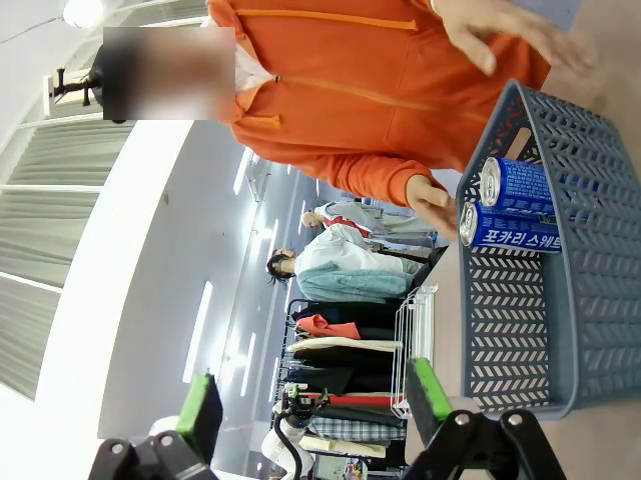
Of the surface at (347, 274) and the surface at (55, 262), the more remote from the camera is the surface at (55, 262).
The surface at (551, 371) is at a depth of 14.6 in.
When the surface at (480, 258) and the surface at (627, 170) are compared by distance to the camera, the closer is the surface at (627, 170).
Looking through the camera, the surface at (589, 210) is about 9.7 in away.
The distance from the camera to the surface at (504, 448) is 3.3 in.
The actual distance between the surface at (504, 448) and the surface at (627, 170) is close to 13.8 in.
